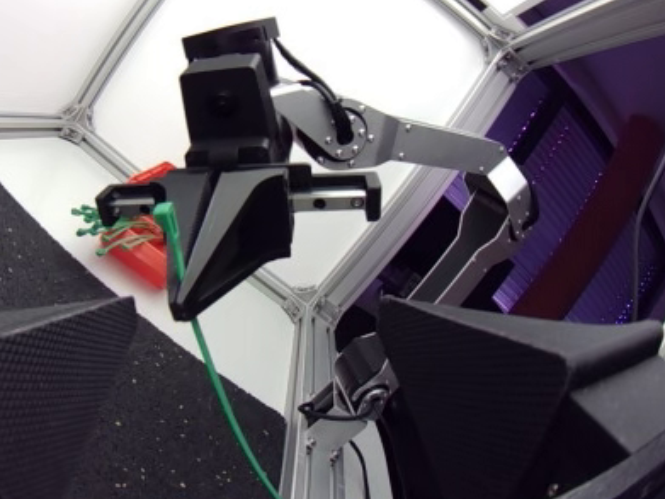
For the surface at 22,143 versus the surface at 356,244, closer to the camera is the surface at 22,143.
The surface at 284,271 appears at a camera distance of 34 in.
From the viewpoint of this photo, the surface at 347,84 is 30 in away.
